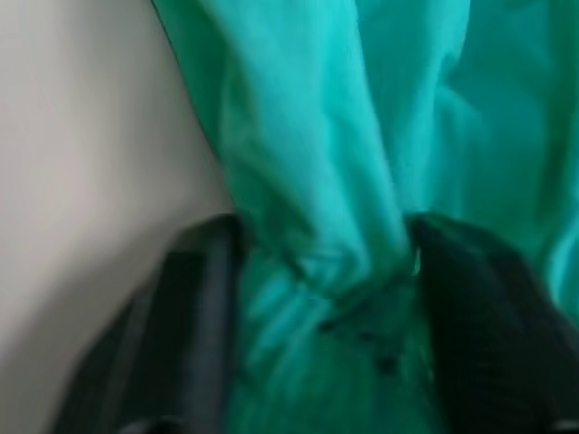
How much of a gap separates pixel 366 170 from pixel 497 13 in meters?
0.050

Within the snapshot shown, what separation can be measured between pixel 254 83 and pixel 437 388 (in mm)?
50

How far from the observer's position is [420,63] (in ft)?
0.321

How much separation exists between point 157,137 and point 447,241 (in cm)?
5.3

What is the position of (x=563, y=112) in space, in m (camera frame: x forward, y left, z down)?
(0.101, -0.049, -0.019)

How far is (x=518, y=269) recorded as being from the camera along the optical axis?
2.91 inches

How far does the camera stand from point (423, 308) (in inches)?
3.40

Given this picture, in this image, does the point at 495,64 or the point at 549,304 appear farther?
the point at 495,64

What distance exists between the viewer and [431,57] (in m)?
0.098

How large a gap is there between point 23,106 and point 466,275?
0.075m

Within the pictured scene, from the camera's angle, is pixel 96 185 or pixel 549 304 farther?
pixel 96 185

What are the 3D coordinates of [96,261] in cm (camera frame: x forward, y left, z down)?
(9.4, 3.1, 0.7)

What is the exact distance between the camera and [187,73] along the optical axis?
0.330 ft

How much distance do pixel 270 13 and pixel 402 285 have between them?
45 millimetres

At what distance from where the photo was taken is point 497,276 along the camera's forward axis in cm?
7.2

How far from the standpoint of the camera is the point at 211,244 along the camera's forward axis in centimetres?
7.6

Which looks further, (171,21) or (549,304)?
(171,21)

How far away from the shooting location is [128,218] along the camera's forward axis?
0.097 m

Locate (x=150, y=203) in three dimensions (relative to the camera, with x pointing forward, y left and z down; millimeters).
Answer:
(99, 24, -2)

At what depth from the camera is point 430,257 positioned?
8.3cm
